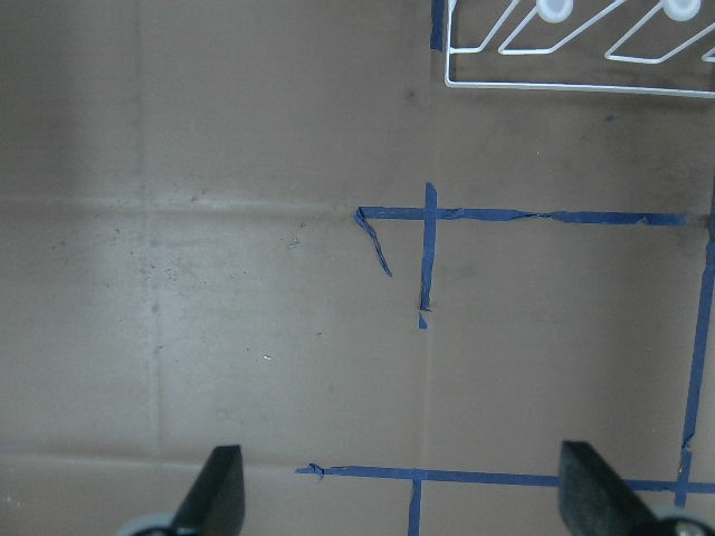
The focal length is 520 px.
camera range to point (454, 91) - 432 mm
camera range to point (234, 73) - 440 mm
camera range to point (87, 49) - 444 mm
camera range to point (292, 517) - 496 mm
